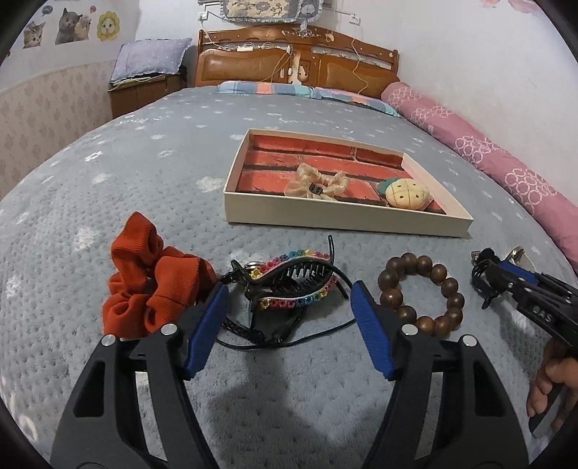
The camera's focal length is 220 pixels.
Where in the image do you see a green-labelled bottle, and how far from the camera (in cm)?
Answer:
no green-labelled bottle visible
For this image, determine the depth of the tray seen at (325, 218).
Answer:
about 22.3 centimetres
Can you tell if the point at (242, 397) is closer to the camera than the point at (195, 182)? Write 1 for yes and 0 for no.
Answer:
1
